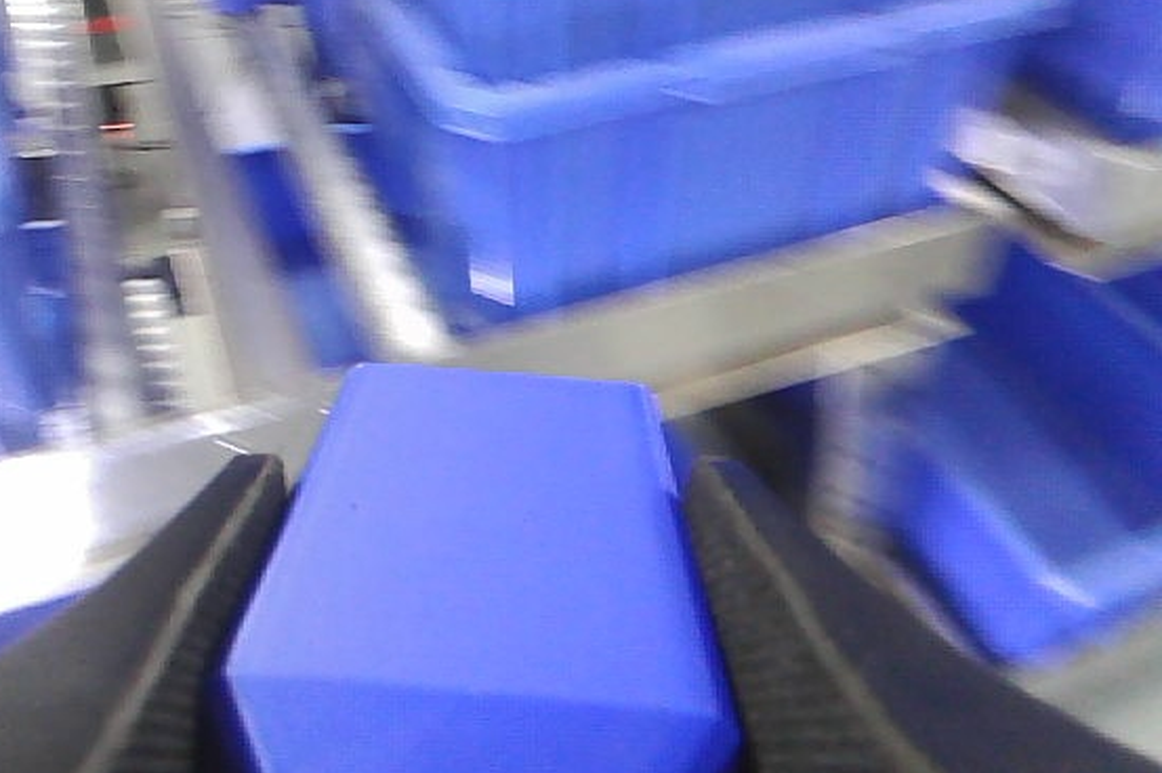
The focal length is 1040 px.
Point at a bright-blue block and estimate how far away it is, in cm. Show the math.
Location: (480, 614)
Endpoints: (257, 588), (698, 588)
Size in pixels = 698 - 257 = 441 px
Actual size ~ 4.2 cm
Depth = focal length * actual size / size in pixels = 1040 * 4.2 / 441 = 9.9 cm
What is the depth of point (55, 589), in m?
0.590
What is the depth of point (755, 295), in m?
0.678
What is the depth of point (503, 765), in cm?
8.9
